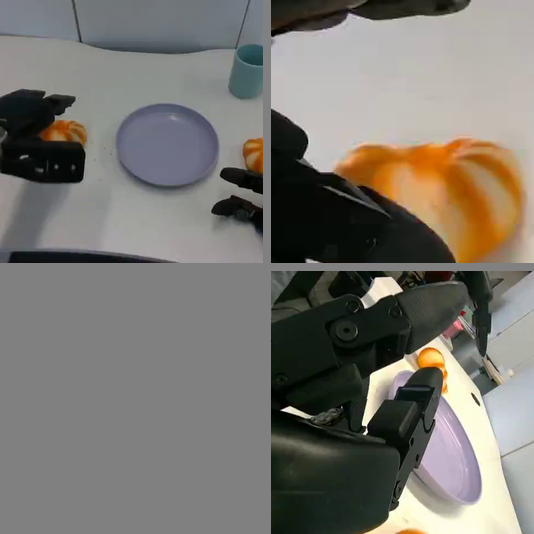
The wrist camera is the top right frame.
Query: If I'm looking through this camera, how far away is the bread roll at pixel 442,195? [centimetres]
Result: In this image, the depth of the bread roll at pixel 442,195 is roughly 21.9 centimetres.
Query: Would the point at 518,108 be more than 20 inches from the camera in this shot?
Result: no
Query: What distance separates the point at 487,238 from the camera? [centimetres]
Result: In this image, the depth of the point at 487,238 is roughly 22.5 centimetres.
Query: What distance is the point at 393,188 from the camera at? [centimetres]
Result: Seen from the camera, the point at 393,188 lies at a depth of 22.2 centimetres.
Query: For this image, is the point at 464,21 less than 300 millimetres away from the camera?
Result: no
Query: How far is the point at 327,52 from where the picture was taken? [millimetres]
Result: The estimated depth of the point at 327,52 from the camera is 507 millimetres.
